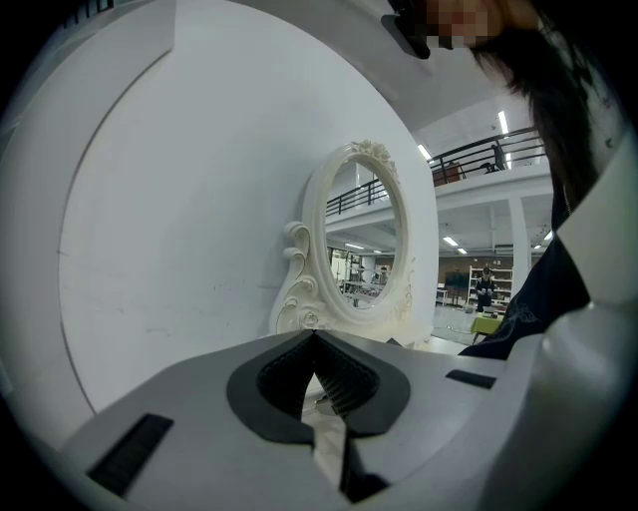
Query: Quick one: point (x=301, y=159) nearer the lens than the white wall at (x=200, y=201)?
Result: no
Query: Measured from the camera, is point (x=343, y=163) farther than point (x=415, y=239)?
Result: no
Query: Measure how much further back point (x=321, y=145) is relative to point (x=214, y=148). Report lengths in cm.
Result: 15.4 centimetres
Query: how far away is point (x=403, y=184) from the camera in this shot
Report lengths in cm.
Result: 70.6 centimetres
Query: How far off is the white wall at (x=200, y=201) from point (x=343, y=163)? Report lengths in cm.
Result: 41.9 centimetres
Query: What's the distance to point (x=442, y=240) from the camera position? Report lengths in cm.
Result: 429.9 centimetres
